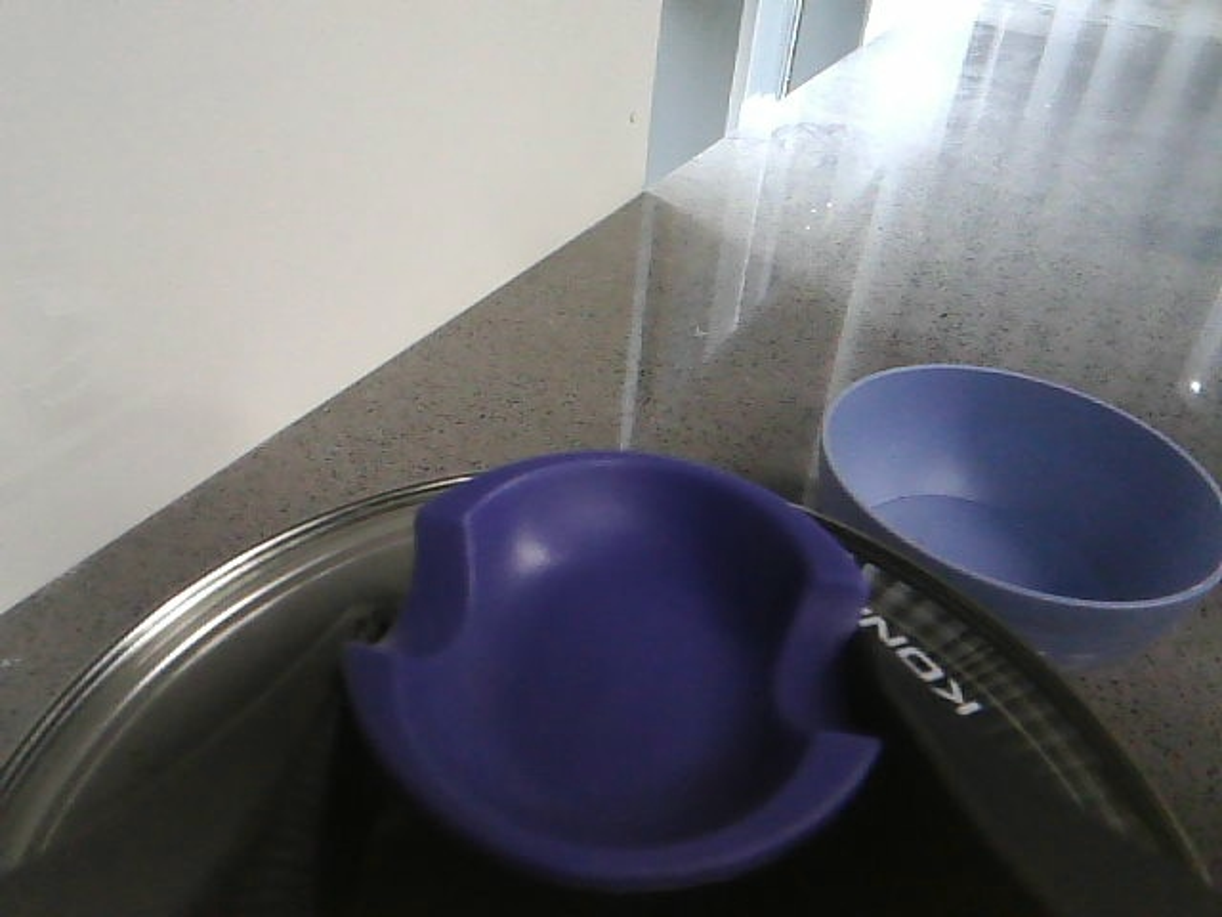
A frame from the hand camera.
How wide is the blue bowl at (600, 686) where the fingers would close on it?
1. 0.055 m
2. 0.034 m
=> 1. 0.055 m
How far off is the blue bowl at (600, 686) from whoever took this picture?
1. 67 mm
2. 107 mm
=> 2. 107 mm
